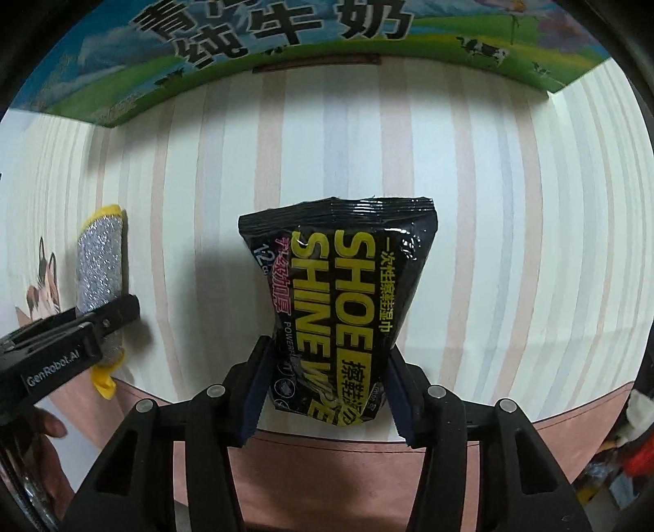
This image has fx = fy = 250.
> In this picture, how far from the camera is point (199, 107)?
A. 0.039 metres
B. 0.109 metres
C. 0.023 metres
D. 0.065 metres
B
> Point (320, 429) — depth?
A. 0.049 metres
B. 0.216 metres
C. 0.132 metres
D. 0.081 metres
C
> How far do you reckon point (320, 429) is from the wipe pack at (339, 311)?
A. 0.311 metres
B. 0.168 metres
C. 0.091 metres
D. 0.577 metres
C
> please estimate depth for the wipe pack at (339, 311)
A. 0.029 metres
B. 0.016 metres
C. 0.088 metres
D. 0.050 metres
C
> In this picture, how far from the camera is the striped cloth at (511, 246)?
A. 0.101 metres
B. 0.054 metres
A
> Is distance camera to point (369, 139) smaller than 0.2 metres?
A. Yes
B. No
A
> Point (363, 398): how much farther than point (459, 409)?
A. 0.075 metres
B. 0.017 metres
C. 0.008 metres
D. 0.035 metres
D
> What's the length of the vector from the striped cloth at (511, 246) to point (507, 295)?
0.025 metres
